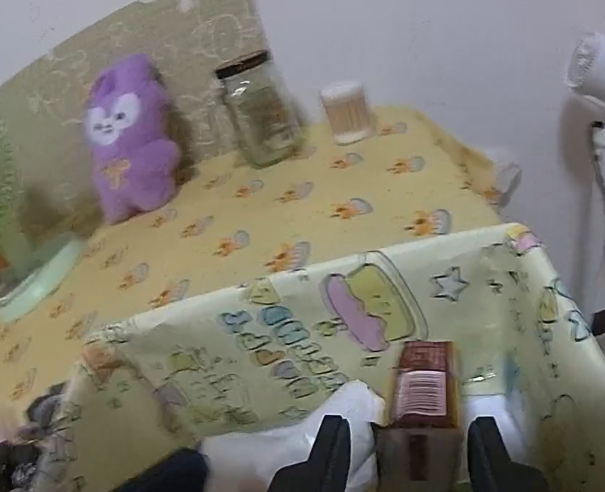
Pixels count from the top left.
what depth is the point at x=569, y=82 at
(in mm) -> I'd estimate 505 millimeters.
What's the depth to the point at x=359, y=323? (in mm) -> Close to 174 millimeters.
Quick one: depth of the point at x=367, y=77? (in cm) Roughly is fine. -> 62 centimeters, roughly.
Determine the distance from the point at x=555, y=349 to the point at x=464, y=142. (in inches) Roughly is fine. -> Looks like 25 inches.
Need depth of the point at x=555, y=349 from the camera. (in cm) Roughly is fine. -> Estimated at 11 centimeters.
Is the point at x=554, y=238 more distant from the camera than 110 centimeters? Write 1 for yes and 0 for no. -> 0
